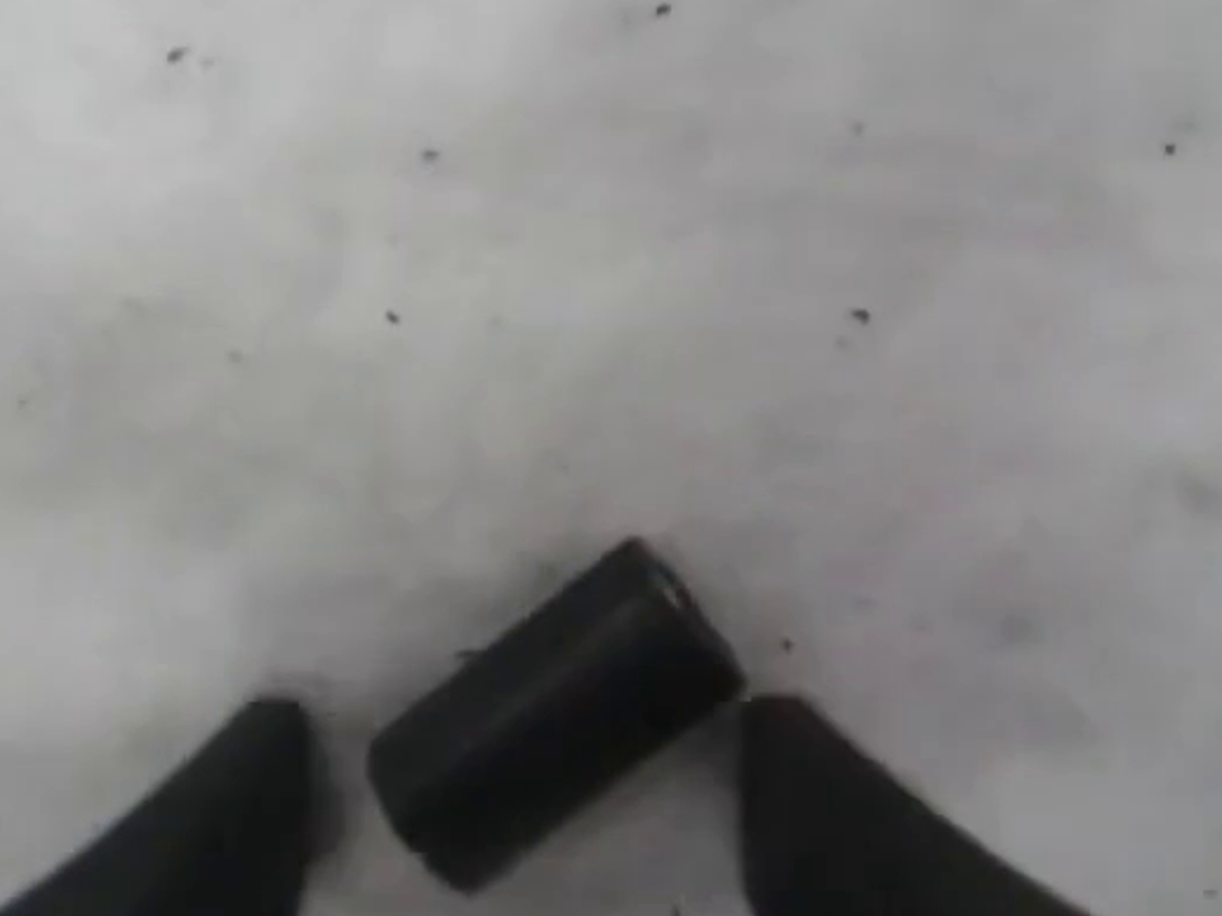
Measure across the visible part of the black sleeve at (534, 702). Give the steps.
Physical span ≈ 1.7 cm
Edge pixels: (490, 643), (601, 791)
Span in the image = √((601 - 490)² + (791 - 643)²) = 185 px
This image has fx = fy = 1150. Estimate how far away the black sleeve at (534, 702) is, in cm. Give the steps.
Distance = focal length × physical span / span in the image = 1150 × 1.7 / 185 = 10.6 cm
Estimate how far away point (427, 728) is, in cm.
11.0
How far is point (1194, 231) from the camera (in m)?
0.113
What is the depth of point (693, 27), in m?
0.108
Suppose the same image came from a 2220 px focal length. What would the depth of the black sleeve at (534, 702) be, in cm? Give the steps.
Distance = focal length × physical span / span in the image = 2220 × 1.7 / 185 = 20.4 cm
